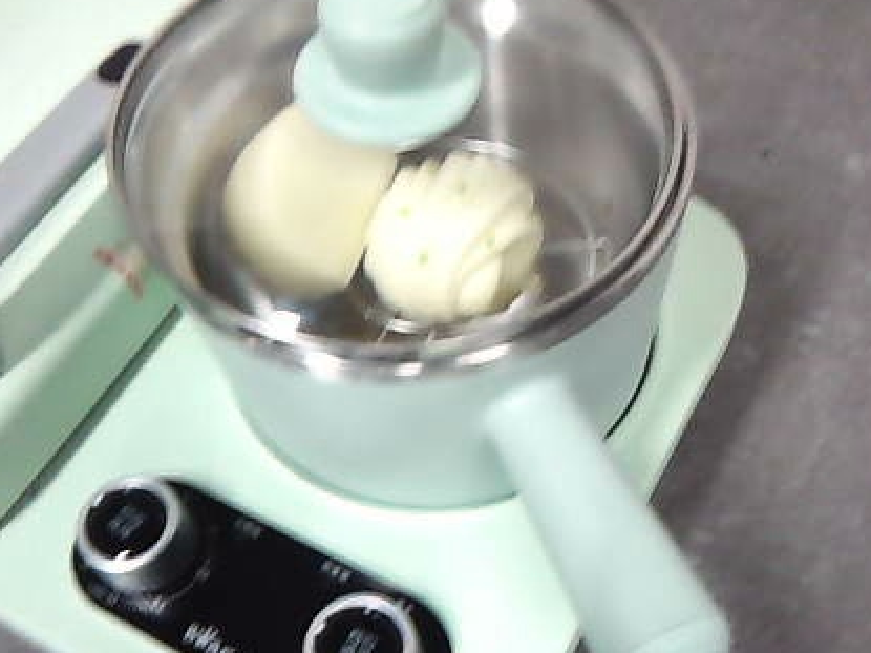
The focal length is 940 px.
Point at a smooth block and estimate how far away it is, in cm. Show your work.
Pixel: (301, 196)
Edges: (232, 171), (366, 235)
Apparent size = √((366 - 232)² + (235 - 171)²) = 148 px
Actual size ≈ 4.7 cm
Distance from the camera = focal length · actual size / apparent size = 940 · 4.7 / 148 = 29.9 cm
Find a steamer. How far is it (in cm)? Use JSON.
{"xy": [416, 418], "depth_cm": 25.3}
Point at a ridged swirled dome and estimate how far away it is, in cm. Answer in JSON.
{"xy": [452, 236], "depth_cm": 28.1}
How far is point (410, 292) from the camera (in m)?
0.287
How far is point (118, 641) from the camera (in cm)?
29.7
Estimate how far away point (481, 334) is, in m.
0.234
